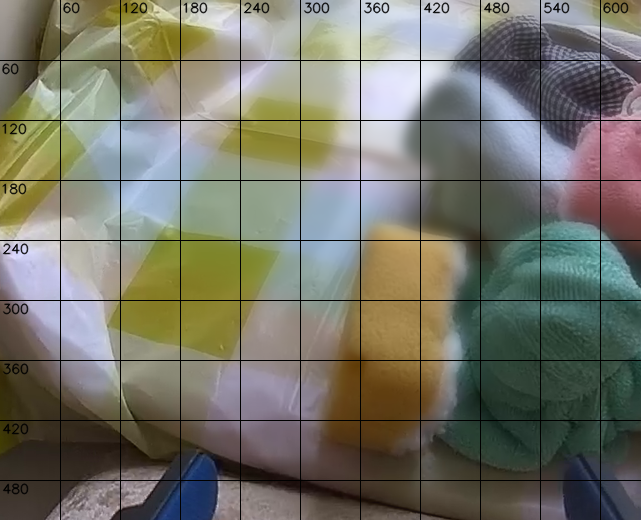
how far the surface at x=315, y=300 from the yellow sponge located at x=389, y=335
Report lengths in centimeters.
The distance is about 8.5 cm.
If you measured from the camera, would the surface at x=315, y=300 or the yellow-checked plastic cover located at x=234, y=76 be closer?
The surface at x=315, y=300 is the nearer one.
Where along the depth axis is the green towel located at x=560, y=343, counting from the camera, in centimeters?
Looks like 12.5 cm.
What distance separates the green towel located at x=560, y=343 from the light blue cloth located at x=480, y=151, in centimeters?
7.4 cm
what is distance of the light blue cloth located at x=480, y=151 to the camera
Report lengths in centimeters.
The light blue cloth located at x=480, y=151 sits about 16.8 cm away.
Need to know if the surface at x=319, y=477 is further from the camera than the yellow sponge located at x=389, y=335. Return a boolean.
True
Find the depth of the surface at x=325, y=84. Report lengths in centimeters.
It's 30.6 cm away.
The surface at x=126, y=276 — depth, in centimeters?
About 20.7 cm.
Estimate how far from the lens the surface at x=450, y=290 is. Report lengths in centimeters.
Looks like 12.9 cm.
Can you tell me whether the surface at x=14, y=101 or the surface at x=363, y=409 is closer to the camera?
It's the surface at x=363, y=409.
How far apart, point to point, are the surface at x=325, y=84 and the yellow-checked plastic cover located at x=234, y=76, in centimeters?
Close to 5.6 cm.
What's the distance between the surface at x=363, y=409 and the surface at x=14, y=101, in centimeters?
That's roughly 25.0 cm.
